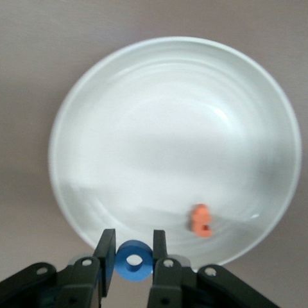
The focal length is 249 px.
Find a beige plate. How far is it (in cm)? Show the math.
Location: (106, 84)
Endpoints: (54, 124), (299, 173)
Size in the image = √((299 - 54)² + (173 - 124)²) = 250 px
Real size ≈ 19.6 cm
Depth = focal length × real size / size in the image = 249 × 19.6 / 250 = 19.5 cm
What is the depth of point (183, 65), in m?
0.19
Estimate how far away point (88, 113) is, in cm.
19.9
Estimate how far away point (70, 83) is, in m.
0.20
